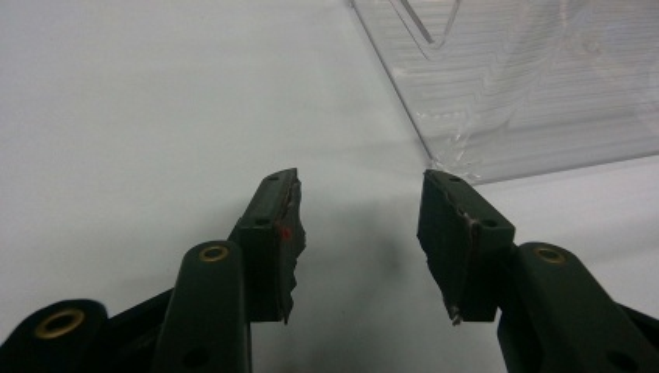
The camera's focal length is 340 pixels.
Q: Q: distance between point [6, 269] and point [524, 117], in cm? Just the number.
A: 22.3
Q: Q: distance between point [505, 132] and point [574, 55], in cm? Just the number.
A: 9.1
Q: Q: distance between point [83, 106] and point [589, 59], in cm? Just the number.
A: 27.6
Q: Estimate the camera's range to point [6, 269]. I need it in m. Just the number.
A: 0.114
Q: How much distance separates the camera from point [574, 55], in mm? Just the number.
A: 201
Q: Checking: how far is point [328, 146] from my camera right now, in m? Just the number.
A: 0.152
